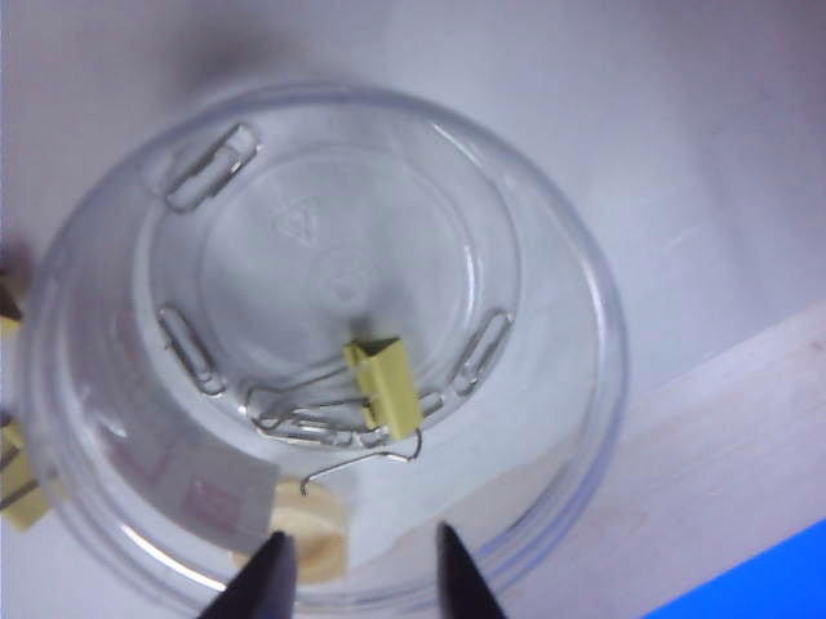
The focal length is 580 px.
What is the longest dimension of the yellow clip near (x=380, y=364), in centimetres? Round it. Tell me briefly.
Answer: around 3 cm
